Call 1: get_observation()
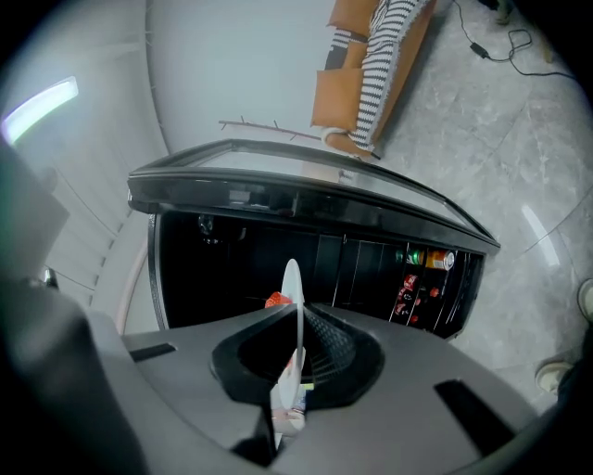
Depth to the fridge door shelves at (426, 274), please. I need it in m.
The fridge door shelves at (426, 274) are at a depth of 0.386 m.
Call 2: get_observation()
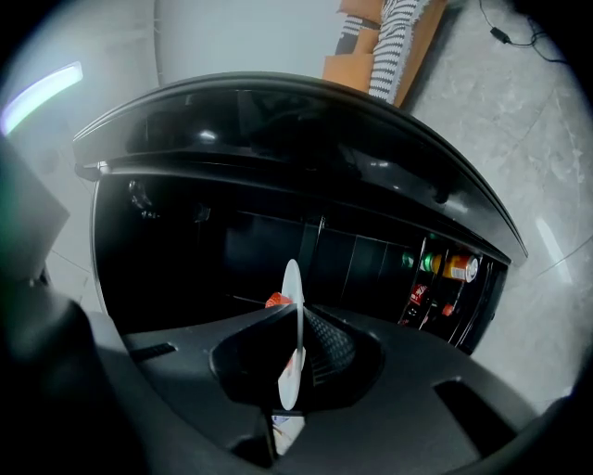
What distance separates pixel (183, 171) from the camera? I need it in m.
From the viewpoint of this photo, pixel (183, 171) is 0.093 m away.
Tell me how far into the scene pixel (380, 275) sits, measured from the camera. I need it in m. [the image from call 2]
Pixel (380, 275) sits 0.435 m from the camera.
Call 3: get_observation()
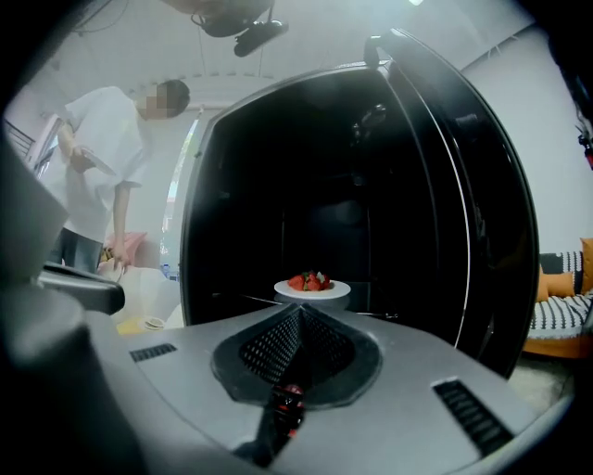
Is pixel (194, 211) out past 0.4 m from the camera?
No.
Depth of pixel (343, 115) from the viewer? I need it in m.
The scene depth at pixel (343, 115) is 0.189 m.
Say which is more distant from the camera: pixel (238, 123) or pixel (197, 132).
Of pixel (238, 123) and pixel (197, 132), the more remote from the camera is pixel (197, 132).
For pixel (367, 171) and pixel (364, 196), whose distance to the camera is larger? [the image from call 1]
Comparing pixel (367, 171) with pixel (364, 196), the object at greater depth is pixel (367, 171).
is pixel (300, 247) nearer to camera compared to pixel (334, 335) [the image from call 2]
No.
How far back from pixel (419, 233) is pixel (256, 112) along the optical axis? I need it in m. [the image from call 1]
Taking pixel (419, 233) as the reference, pixel (256, 112) is farther away by 1.048 m.
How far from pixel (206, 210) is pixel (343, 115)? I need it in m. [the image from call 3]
Taking depth into account, pixel (343, 115) and pixel (206, 210) are 0.293 m apart.
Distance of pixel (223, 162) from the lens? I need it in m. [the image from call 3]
The distance from the camera to pixel (223, 162) is 0.252 m.
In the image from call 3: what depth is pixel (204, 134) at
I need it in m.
The camera is separated from pixel (204, 134) by 0.222 m.
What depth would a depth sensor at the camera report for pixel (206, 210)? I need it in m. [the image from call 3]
The photo places pixel (206, 210) at a depth of 0.225 m.
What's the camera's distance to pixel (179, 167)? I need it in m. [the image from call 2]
The photo places pixel (179, 167) at a depth of 0.092 m.
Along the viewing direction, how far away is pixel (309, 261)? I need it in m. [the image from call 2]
Pixel (309, 261) sits 0.417 m from the camera.
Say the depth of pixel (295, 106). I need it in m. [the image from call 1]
Along the camera's viewing axis, pixel (295, 106) is 1.150 m out.
